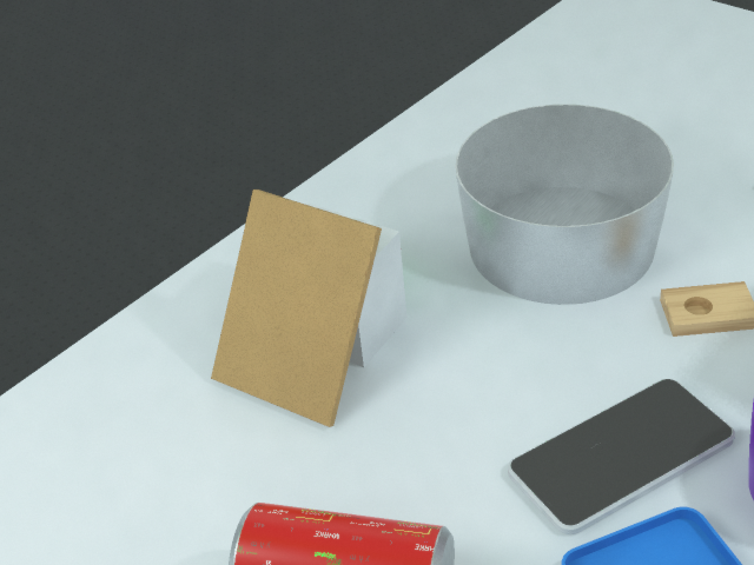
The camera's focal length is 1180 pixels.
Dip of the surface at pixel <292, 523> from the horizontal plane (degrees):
9°
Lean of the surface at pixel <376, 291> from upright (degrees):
0°
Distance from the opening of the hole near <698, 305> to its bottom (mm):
9 millimeters
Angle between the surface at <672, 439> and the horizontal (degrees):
0°
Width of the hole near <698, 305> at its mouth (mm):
21 millimeters
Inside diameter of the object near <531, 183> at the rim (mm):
163 millimeters
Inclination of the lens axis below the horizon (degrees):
40°
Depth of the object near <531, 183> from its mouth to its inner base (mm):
77 millimeters
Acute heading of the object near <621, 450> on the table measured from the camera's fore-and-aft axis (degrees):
63°
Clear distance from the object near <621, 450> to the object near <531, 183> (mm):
98 millimeters
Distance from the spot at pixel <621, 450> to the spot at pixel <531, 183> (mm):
305 millimeters
